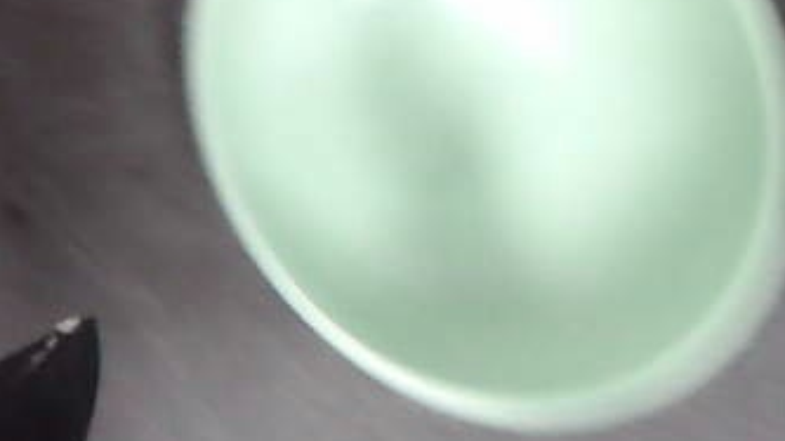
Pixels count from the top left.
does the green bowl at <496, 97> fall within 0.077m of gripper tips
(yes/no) no
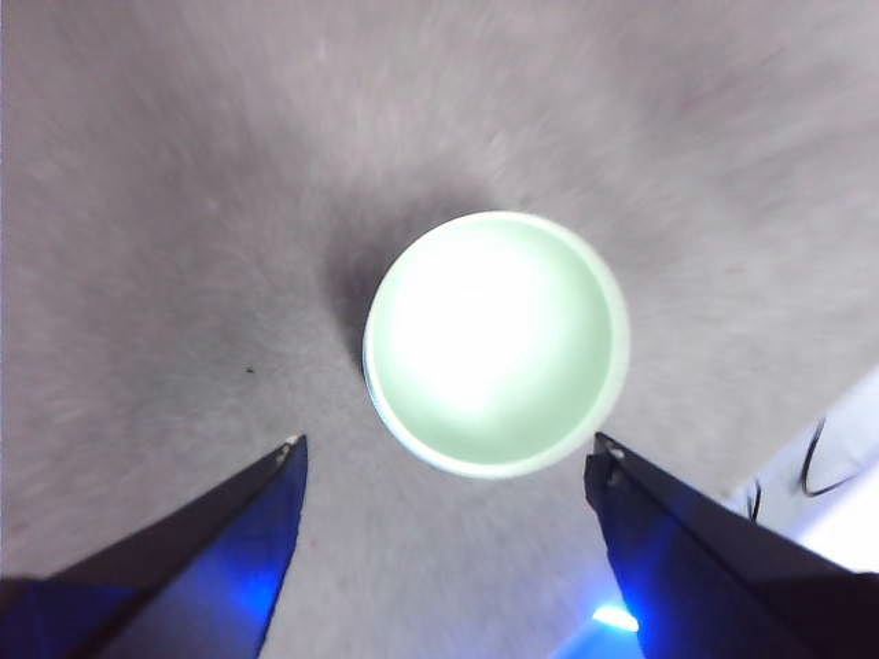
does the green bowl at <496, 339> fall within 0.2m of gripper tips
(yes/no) no
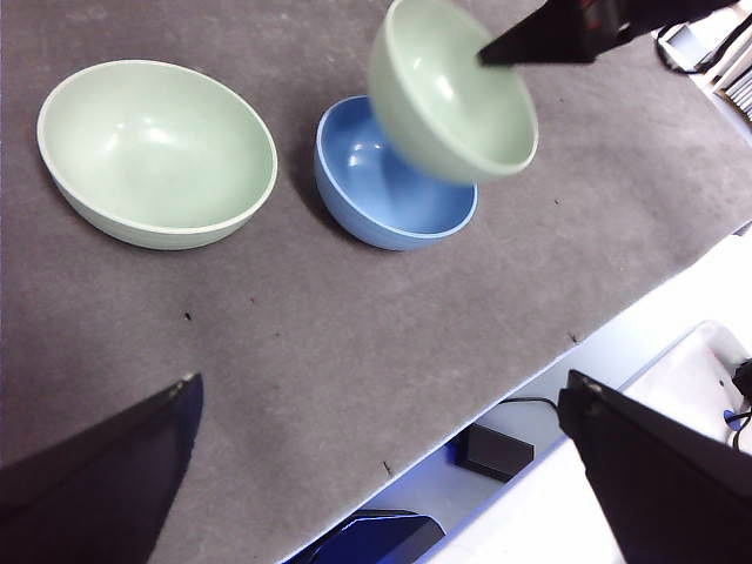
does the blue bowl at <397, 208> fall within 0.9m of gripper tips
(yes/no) yes
